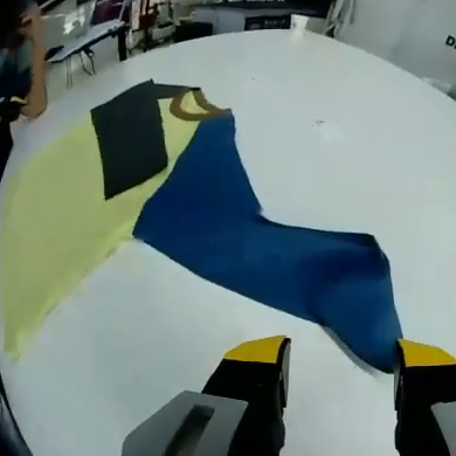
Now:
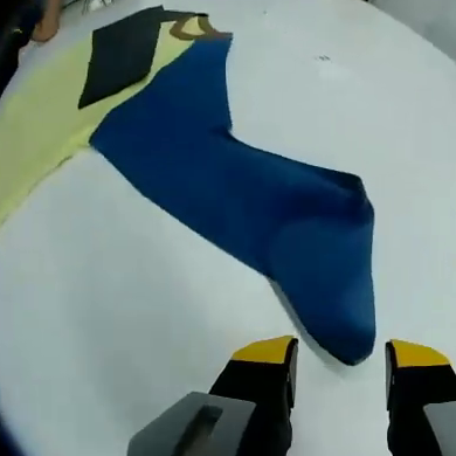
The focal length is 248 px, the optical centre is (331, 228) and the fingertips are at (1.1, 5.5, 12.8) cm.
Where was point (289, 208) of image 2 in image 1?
[326, 271]
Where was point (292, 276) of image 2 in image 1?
[341, 321]
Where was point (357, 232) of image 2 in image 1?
[380, 282]
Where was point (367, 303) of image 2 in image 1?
[395, 327]
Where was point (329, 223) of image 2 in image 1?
[358, 277]
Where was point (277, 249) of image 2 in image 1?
[325, 305]
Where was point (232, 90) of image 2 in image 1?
[250, 173]
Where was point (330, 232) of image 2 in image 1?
[360, 283]
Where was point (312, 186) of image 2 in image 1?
[339, 251]
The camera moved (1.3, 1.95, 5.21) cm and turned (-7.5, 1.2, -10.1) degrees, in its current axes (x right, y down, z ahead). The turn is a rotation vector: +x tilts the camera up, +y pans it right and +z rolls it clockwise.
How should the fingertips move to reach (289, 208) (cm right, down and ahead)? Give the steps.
Match in image 1: (326, 271)
Lens distortion: small
Corrected for the turn = (326, 271) rotated by (7.5, -1.2, 10.1) degrees = (316, 236)
Parallax in y = 236 - 208 = 28 px
Pixels from centre = 236 - 228 = 8 px
Depth = (focal length * move down - pixels from centre * move ahead) / parallax = (248 * 1.95 - 8 * 5.21) / 28 = (483.6 - 41.68) / 28 = 441.92 / 28 = 15.8 cm
Right of the camera = (x - centre x) * depth / focal length = (289 - 331) * 15.8 / 248 = -2.7 cm
Down from the camera = (y - centre y) * depth / focal length = (208 - 228) * 15.8 / 248 = -1.3 cm
Offset = (right, down, depth) - fingertips = (-2.7, -1.3, 15.8) - (1.1, 5.5, 12.8) = (-3.8, -6.8, 3.0) cm
Between the fingers? no
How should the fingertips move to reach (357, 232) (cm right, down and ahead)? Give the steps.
Match in image 1: (380, 282)
Lens distortion: too large to triangulate
Depth by eye ≈ 15.3 cm
Right of the camera = (x - centre x) * depth / focal length = (357 - 331) * 15.3 / 248 = 1.6 cm
Down from the camera = (y - centre y) * depth / focal length = (232 - 228) * 15.3 / 248 = 0.2 cm
Offset = (right, down, depth) - fingertips = (1.6, 0.2, 15.3) - (1.1, 5.5, 12.8) = (0.5, -5.3, 2.5) cm
Between the fingers? no
